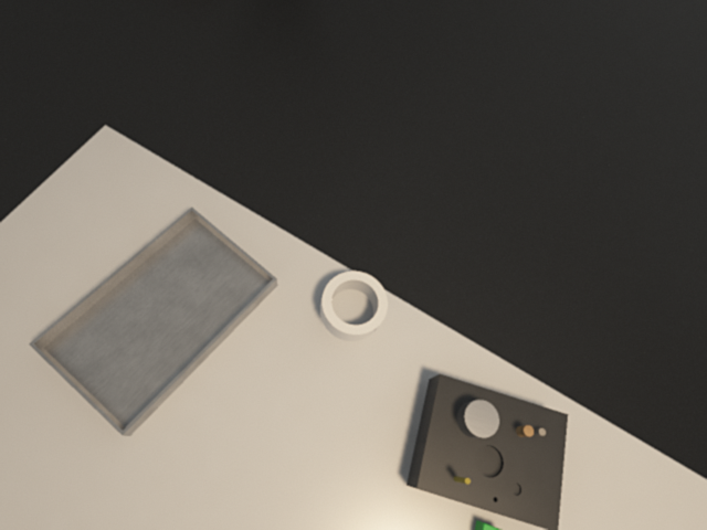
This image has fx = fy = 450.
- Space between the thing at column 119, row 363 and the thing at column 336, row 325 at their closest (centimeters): 7.9 cm
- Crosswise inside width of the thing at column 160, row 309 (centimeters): 18.5 cm
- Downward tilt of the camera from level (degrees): 67 deg
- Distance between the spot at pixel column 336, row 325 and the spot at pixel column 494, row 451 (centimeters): 29.8 cm
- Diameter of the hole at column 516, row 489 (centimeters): 1.6 cm
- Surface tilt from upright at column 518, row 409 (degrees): 90 deg
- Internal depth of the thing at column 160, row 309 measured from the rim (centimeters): 2.9 cm
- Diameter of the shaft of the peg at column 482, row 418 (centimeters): 5.1 cm
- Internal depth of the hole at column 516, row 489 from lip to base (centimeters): 0.5 cm
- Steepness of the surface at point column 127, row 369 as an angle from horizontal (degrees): 0 deg
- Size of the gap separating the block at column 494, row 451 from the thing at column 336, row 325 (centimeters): 11.7 cm
